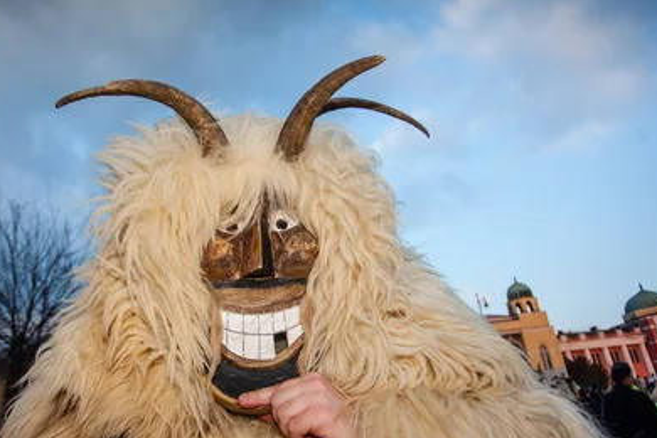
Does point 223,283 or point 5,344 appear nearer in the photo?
point 223,283

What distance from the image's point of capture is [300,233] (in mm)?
1332

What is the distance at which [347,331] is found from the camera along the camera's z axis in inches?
48.3

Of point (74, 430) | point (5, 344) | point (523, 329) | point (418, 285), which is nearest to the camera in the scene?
point (74, 430)

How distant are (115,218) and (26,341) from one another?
35.0ft

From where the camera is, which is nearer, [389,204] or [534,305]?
[389,204]

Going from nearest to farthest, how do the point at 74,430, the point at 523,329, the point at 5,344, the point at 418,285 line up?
1. the point at 74,430
2. the point at 418,285
3. the point at 5,344
4. the point at 523,329

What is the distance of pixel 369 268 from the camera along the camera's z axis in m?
1.28

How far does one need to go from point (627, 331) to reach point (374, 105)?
223 feet

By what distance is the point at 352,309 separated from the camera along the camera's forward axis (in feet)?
4.05

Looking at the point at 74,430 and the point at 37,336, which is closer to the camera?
the point at 74,430

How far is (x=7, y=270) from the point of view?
9677mm

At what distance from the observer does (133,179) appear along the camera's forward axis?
1335mm

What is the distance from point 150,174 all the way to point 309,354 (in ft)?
2.43

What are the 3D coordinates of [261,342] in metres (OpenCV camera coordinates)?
(-0.20, 0.35, 1.23)

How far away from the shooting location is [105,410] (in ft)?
3.46

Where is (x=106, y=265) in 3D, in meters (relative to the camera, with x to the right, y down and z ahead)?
(-0.67, 0.14, 1.24)

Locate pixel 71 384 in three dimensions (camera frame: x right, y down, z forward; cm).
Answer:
(-69, 44, 109)

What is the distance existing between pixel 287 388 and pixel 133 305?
500 mm

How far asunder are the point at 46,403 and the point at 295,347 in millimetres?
697

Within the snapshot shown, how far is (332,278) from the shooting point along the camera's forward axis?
1284 millimetres

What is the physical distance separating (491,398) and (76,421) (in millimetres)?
1054

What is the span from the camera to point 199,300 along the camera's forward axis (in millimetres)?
1240
